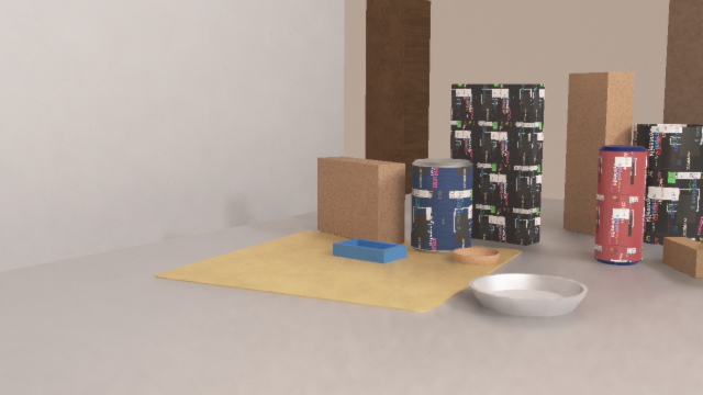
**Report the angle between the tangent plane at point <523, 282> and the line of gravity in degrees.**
33 deg

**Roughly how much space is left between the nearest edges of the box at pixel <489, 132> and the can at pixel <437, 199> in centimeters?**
6.2cm

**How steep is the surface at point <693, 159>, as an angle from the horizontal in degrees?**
89 deg

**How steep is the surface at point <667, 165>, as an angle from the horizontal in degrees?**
89 deg

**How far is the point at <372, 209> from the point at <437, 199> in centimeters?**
10.1cm

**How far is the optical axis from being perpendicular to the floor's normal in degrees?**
7 deg

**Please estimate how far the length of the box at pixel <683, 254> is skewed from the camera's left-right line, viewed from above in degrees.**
86 deg

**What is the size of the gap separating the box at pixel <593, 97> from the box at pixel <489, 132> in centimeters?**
9.9cm

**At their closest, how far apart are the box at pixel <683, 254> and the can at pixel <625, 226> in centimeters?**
2.2cm

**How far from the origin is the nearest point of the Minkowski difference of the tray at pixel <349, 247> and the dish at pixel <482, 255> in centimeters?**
5.4cm

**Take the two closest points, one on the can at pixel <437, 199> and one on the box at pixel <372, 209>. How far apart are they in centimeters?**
2.3cm

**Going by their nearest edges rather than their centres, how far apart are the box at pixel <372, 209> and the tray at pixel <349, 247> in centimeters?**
3.8cm

